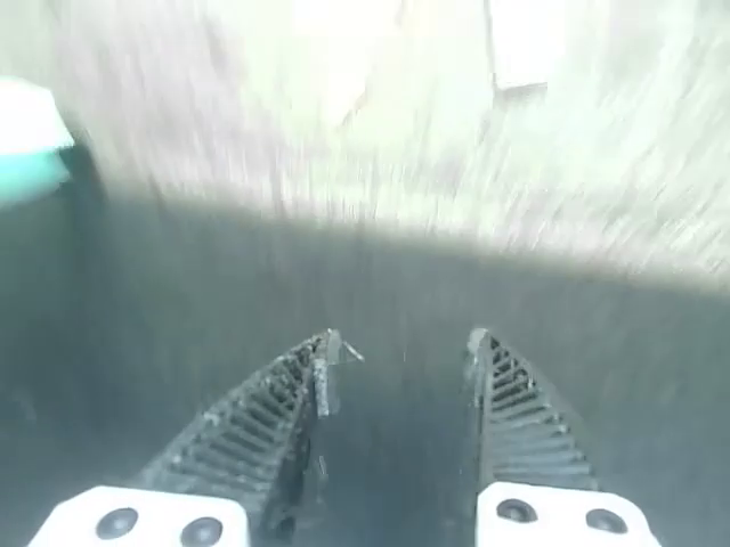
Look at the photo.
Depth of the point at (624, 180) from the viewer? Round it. 0.19 m
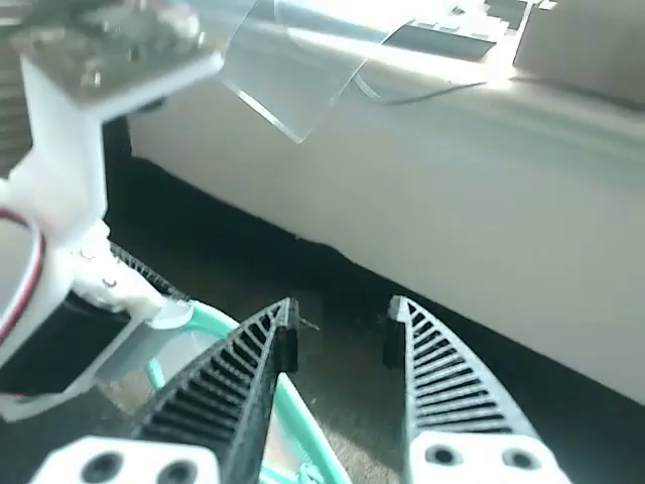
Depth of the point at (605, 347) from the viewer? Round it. 0.43 m
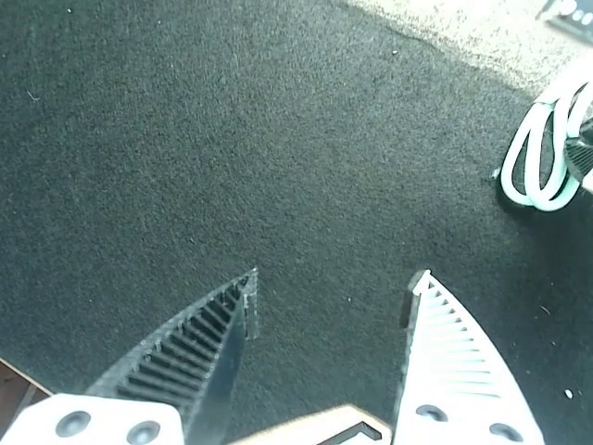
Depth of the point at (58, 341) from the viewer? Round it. 0.25 m
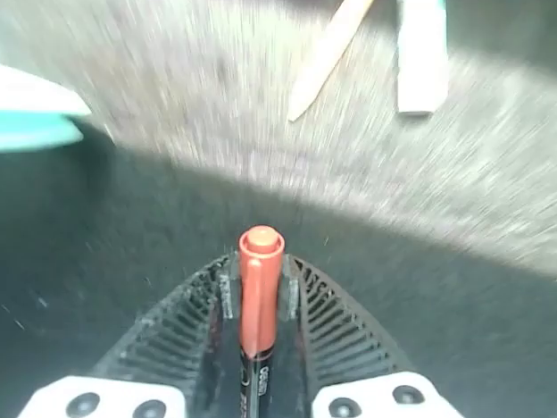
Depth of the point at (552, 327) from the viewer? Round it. 0.25 m
